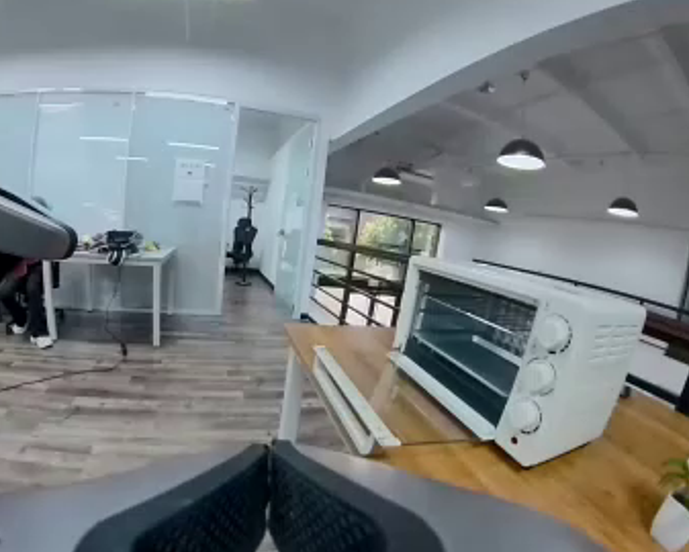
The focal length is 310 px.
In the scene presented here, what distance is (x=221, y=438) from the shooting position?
1356 mm

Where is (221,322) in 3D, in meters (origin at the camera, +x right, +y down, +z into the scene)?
(-1.299, 0.493, 3.068)

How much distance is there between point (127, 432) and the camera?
1.196m

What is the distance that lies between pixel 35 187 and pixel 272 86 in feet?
9.410

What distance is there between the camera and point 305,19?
298.3 centimetres

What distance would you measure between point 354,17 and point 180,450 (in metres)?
4.157

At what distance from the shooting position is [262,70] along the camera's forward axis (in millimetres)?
3057

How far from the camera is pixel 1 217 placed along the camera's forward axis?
0.109 metres

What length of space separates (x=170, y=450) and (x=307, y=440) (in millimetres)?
706

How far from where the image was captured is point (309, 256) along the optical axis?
372.0 cm

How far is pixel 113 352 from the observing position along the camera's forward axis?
192.3 centimetres

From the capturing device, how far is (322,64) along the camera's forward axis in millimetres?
3311

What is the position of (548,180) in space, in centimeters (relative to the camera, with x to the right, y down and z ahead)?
(382.6, -174.5, 531.4)

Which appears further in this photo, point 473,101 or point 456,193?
point 456,193

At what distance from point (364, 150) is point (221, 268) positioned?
12.122 feet

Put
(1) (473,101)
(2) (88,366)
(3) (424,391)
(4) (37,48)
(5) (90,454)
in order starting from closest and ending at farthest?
(3) (424,391)
(5) (90,454)
(2) (88,366)
(4) (37,48)
(1) (473,101)

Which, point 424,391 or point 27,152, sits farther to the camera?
point 27,152
